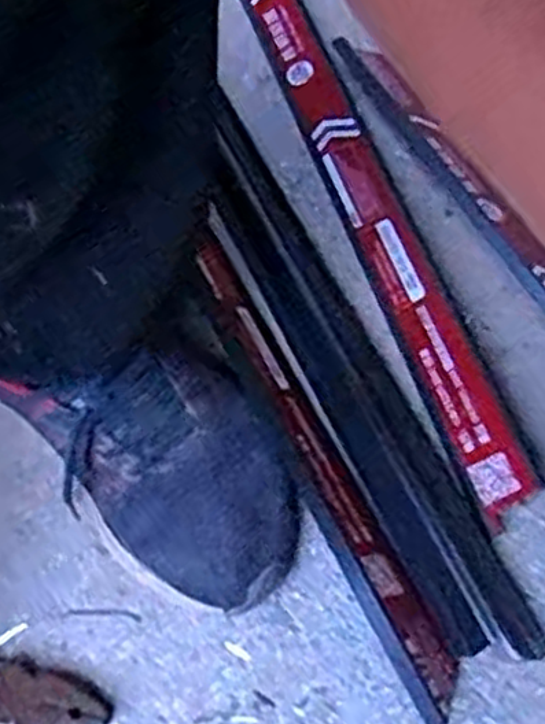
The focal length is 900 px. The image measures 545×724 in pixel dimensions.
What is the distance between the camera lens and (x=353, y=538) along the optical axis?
0.535 metres

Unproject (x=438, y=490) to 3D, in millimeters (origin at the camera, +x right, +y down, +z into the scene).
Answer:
(104, 78, 559)

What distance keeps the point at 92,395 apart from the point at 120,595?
12.3 centimetres

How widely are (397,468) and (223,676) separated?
153 mm

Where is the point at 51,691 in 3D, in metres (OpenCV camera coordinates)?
(-0.115, 0.174, 0.531)

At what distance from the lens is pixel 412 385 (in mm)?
592

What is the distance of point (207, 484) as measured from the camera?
0.538 meters

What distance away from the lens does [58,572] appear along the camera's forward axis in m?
0.572

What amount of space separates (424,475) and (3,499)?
26.1 cm

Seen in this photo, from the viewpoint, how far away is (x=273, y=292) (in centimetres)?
63.6

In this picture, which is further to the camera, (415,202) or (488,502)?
(415,202)

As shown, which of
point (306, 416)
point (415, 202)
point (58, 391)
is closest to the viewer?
point (58, 391)

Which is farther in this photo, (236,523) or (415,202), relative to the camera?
(415,202)

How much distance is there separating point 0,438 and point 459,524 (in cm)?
29.6

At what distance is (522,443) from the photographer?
55.5 centimetres

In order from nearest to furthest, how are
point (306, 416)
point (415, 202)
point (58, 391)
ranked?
point (58, 391) < point (306, 416) < point (415, 202)

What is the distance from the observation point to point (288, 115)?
70.4 cm

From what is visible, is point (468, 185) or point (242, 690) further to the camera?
point (468, 185)

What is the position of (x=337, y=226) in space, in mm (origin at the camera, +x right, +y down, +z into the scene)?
(48, -100, 656)

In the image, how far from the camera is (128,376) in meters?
0.528

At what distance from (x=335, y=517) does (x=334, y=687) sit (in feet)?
0.297

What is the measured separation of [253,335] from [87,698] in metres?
0.231

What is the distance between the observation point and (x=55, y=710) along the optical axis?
0.526m
